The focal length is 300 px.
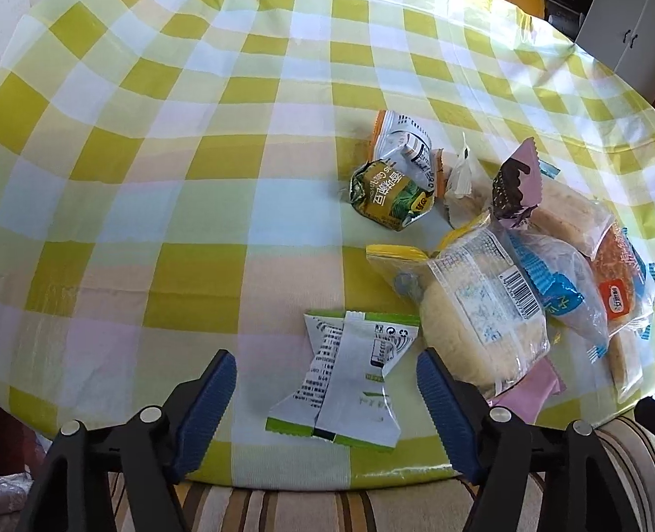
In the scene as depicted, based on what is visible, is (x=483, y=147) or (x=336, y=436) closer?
(x=336, y=436)

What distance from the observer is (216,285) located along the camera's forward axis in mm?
163

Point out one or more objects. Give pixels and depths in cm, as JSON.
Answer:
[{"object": "round bun", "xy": [480, 324], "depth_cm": 12.4}, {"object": "worktop", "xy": [140, 156], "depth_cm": 20.8}, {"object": "small green-gold pack", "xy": [389, 193], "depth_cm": 18.2}, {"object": "white-and-green packet", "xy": [352, 383], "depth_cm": 11.8}, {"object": "upright pink wrapper", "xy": [517, 186], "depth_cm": 13.2}]

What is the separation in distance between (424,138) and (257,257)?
0.148 m

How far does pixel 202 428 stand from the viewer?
0.076 m

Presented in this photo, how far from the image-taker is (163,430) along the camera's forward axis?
0.210ft

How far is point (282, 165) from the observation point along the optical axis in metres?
0.216

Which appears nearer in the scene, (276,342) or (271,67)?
(276,342)

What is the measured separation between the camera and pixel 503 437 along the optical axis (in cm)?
5.9

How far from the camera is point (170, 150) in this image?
215mm

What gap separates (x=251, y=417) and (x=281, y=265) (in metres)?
0.086

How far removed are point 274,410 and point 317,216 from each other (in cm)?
12.1

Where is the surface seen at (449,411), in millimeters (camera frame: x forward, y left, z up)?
(79, -37, -43)

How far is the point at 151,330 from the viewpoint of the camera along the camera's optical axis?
0.144m

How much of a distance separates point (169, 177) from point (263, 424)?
7.19 inches

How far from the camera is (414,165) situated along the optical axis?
205 millimetres

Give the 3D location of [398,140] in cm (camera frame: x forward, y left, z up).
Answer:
(19.8, -5.0, 8.9)

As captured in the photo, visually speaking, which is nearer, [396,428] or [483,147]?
[396,428]
